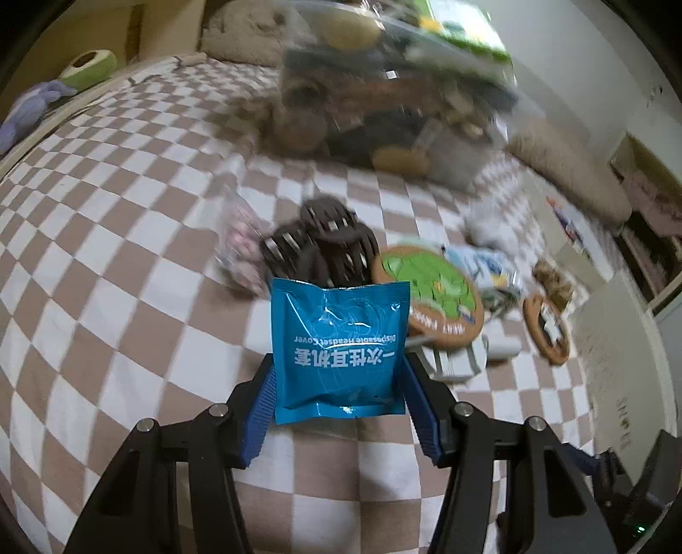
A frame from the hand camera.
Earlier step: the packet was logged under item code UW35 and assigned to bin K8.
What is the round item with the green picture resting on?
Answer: It is resting on the brown and white checkered cloth.
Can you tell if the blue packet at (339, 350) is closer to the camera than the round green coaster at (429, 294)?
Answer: Yes.
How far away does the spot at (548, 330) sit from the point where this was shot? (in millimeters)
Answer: About 224 millimetres.
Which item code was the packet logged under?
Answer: The packet was logged under item code UW35.
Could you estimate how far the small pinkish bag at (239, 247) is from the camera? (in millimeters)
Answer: About 153 millimetres.
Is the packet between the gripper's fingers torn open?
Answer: No, it looks sealed.
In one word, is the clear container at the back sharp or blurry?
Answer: Blurry
